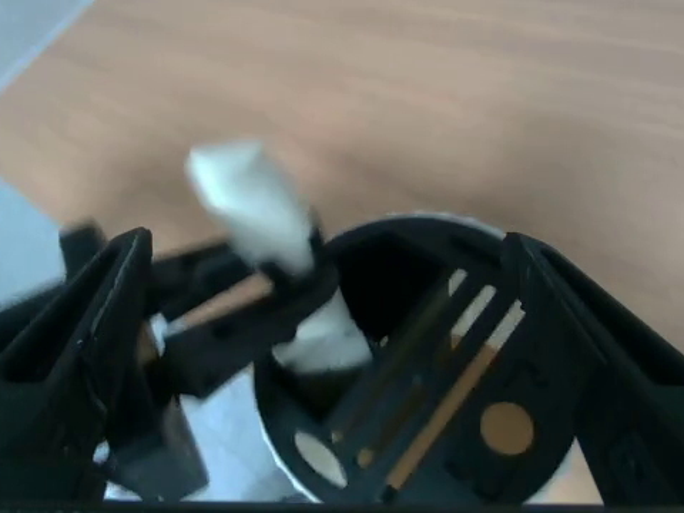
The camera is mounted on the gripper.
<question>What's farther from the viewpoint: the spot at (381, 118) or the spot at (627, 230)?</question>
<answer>spot at (381, 118)</answer>
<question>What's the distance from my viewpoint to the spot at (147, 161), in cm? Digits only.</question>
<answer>58.9</answer>
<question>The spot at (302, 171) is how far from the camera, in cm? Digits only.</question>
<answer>51.5</answer>
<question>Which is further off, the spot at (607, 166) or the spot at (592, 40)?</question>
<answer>spot at (592, 40)</answer>
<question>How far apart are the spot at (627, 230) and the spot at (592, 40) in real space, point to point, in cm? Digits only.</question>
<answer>23.7</answer>
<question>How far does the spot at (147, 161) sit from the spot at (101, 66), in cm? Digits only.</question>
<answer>29.0</answer>
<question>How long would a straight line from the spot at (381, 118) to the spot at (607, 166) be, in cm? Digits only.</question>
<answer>22.5</answer>
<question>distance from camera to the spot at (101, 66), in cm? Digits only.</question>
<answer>74.3</answer>
